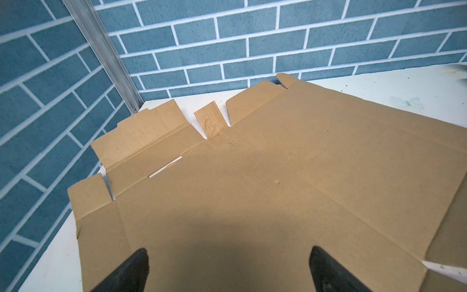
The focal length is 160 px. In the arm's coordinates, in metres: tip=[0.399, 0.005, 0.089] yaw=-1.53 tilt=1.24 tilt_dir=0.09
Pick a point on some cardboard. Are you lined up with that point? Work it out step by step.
Cardboard: pixel (339, 172)
Where the gripper would land if lowered straight down: (236, 282)
Offset right in the image ≈ 0.138 m
Offset up in the image ≈ 0.103 m
Image right, in the arm's axes = (cos(yaw), sin(yaw)) = (cos(-1.53), sin(-1.53)) = (0.041, -0.999)
Image up, in the arm's axes = (-sin(yaw), cos(yaw)) = (0.999, 0.041)
Move = offset right · image right + offset up · image up = 0.138 · (0.041, -0.999) + 0.103 · (0.999, 0.041) = (0.109, -0.134) m
Target = tip + move = (0.399, 0.005) + (0.109, -0.134) = (0.508, -0.129) m
Length of the move = √(0.109² + (-0.134)²) = 0.173 m
Lined up (within 0.02 m)? 0.173 ≥ 0.02, so no
